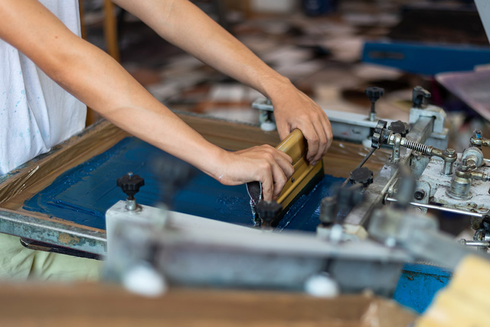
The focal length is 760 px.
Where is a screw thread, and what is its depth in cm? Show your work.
Pixel: (416, 146)
Edge pixels: (403, 142), (430, 150)
Size in pixels = sqrt((430 - 403)**2 + (150 - 142)**2) = 28 px
True size ~ 4.6 cm
Depth = focal length * true size / size in pixels = 760 * 4.6 / 28 = 124.9 cm
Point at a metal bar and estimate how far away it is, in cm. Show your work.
Pixel: (387, 176)
Edge pixels: (352, 224), (431, 117)
Size in pixels = sqrt((431 - 352)**2 + (224 - 117)**2) = 133 px
True size ~ 21.1 cm
Depth = focal length * true size / size in pixels = 760 * 21.1 / 133 = 120.6 cm
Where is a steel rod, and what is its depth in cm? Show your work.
Pixel: (439, 208)
Edge pixels: (386, 199), (484, 215)
Size in pixels = sqrt((484 - 386)**2 + (215 - 199)**2) = 99 px
True size ~ 15.2 cm
Depth = focal length * true size / size in pixels = 760 * 15.2 / 99 = 116.7 cm
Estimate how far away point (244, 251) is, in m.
0.89
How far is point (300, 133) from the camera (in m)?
1.36
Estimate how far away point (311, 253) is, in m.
0.91
